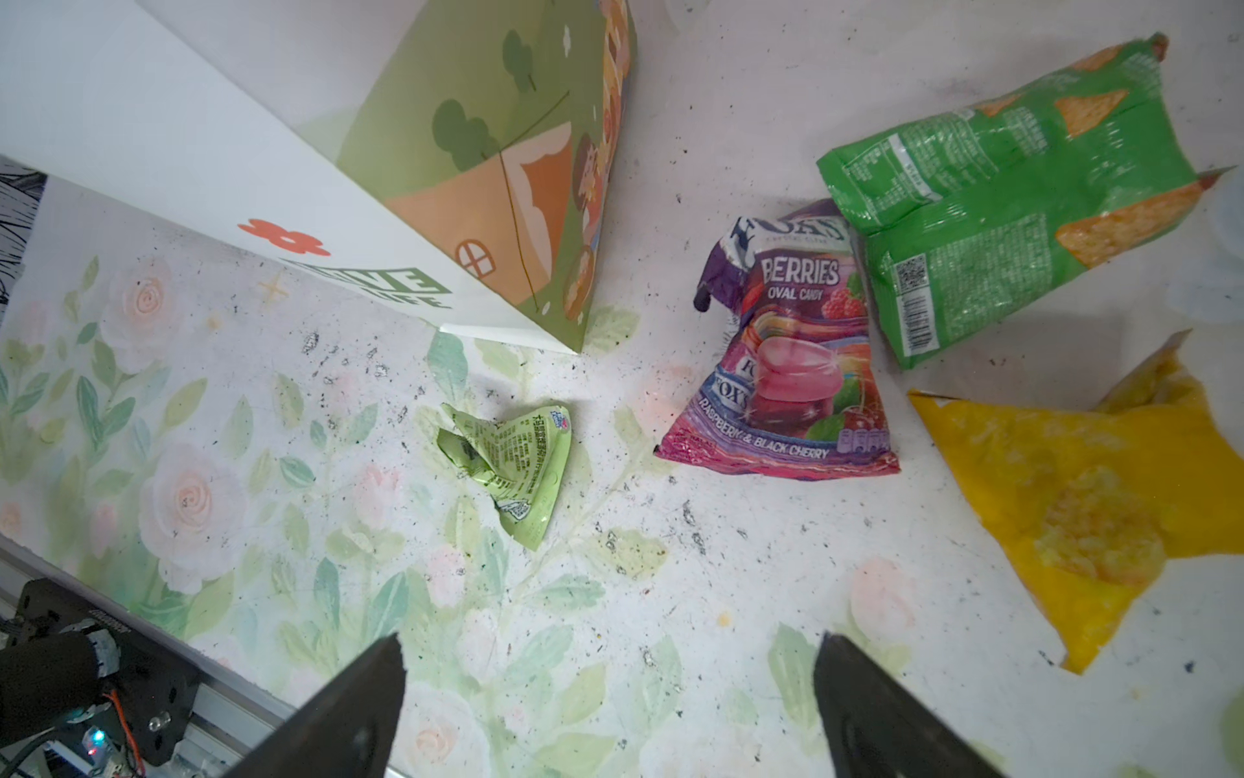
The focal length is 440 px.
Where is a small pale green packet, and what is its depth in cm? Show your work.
Pixel: (512, 465)
Opposite edges: (444, 454), (562, 481)
Apparent span = √((562 − 444)² + (481 − 454)²) = 121 px
Physical span ≈ 7.4 cm
Depth = focal length × physical span / apparent span = 440 × 7.4 / 121 = 26.9 cm
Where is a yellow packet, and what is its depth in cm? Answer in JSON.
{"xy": [1090, 498], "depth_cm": 16.3}
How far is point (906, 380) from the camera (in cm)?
25.1
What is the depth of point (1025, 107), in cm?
18.6
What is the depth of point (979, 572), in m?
0.23
